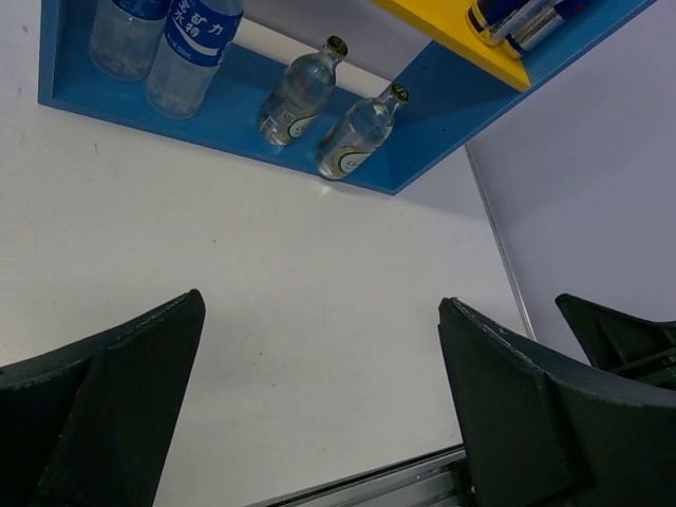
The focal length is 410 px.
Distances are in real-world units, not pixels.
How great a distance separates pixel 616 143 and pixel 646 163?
6.6cm

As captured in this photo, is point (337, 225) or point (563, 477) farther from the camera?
point (337, 225)

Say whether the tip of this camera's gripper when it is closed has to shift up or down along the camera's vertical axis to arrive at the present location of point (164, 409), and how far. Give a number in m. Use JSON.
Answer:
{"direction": "down", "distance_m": 0.026}

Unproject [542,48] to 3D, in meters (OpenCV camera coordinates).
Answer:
(0.254, -0.257, 0.504)

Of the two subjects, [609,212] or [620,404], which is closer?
[620,404]

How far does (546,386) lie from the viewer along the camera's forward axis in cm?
7.5

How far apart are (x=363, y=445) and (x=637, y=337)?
12.19 inches

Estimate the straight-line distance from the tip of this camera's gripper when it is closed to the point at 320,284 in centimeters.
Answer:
40.1

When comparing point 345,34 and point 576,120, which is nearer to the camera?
point 345,34

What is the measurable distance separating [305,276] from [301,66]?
258mm

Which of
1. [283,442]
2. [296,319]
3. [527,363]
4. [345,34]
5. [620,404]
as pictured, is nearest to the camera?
[620,404]

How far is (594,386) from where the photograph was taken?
0.07m

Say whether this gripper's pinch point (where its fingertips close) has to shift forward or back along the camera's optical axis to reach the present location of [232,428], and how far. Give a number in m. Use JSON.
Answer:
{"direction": "forward", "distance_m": 0.266}

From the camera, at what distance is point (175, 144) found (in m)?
0.50

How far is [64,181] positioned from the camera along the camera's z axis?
41.3 centimetres

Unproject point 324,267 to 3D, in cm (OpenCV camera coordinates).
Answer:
(-1.6, 1.6, 56.4)

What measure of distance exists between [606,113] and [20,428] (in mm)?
951

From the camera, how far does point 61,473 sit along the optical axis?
7.5cm

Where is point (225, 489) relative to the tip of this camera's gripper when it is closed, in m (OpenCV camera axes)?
(-0.100, 0.204, 0.240)

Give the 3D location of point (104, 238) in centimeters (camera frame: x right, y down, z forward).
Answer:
(-23.4, -1.8, 41.4)

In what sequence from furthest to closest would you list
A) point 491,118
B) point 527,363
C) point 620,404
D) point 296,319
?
1. point 491,118
2. point 296,319
3. point 527,363
4. point 620,404

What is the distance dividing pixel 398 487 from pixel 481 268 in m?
0.43

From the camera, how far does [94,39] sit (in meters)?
0.45

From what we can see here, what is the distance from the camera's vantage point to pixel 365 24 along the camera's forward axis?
733 mm

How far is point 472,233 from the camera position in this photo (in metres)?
0.81

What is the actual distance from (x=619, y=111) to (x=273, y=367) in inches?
30.35

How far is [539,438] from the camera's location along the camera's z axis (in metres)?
0.08
